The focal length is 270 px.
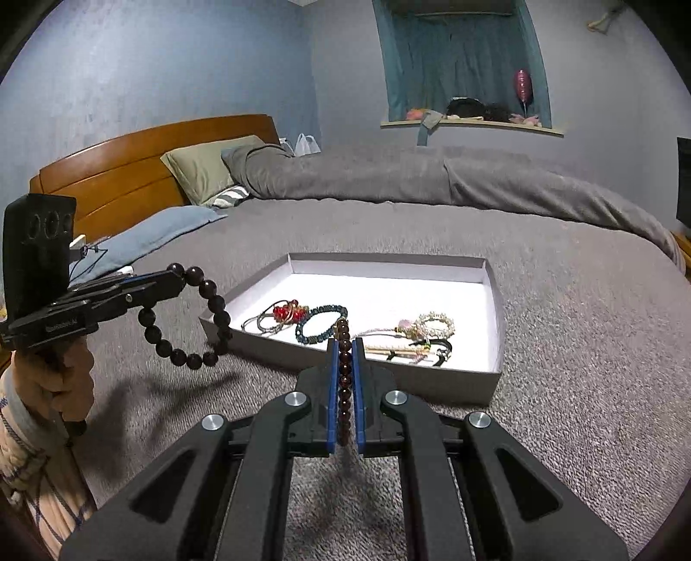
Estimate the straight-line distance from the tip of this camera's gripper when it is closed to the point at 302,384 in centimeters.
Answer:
4.1

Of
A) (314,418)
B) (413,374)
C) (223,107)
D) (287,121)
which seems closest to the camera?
(314,418)

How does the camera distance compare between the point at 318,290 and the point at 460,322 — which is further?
the point at 318,290

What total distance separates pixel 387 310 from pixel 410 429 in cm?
22.8

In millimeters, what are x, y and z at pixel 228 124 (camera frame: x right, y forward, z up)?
(-754, 1425, 1054)

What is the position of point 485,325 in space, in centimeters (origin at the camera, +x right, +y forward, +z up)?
(14.3, 23.6, -4.2)

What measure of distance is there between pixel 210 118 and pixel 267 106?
604 millimetres

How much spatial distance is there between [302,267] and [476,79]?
2839 mm

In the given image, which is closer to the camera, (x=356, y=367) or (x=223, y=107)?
(x=356, y=367)

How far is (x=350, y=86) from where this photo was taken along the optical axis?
198.5 cm

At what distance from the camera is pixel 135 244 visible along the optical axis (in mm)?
721

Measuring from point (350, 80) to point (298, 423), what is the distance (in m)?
2.693

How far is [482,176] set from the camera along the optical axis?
62.6 centimetres

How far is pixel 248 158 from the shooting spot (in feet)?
3.900

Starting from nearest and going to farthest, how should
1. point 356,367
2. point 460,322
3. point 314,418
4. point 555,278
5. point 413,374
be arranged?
point 314,418
point 356,367
point 413,374
point 460,322
point 555,278

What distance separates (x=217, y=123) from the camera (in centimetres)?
135.4

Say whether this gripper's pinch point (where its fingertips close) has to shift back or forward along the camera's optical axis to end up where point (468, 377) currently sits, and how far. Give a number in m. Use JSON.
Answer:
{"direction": "forward", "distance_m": 0.023}

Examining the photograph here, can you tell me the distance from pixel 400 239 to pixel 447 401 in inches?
14.24

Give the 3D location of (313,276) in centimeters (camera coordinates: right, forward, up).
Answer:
(-4.2, 39.6, 1.0)

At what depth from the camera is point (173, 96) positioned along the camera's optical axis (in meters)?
1.080

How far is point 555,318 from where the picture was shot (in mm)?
219

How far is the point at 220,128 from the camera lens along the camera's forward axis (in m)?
1.379

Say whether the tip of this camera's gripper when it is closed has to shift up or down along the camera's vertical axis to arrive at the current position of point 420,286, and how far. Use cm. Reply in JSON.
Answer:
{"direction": "up", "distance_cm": 3.3}

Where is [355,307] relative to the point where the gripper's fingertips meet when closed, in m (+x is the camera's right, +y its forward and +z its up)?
(0.014, 0.177, 0.008)

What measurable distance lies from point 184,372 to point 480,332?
0.299 m

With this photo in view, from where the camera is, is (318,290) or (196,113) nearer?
(318,290)

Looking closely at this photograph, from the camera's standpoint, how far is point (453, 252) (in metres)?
0.406
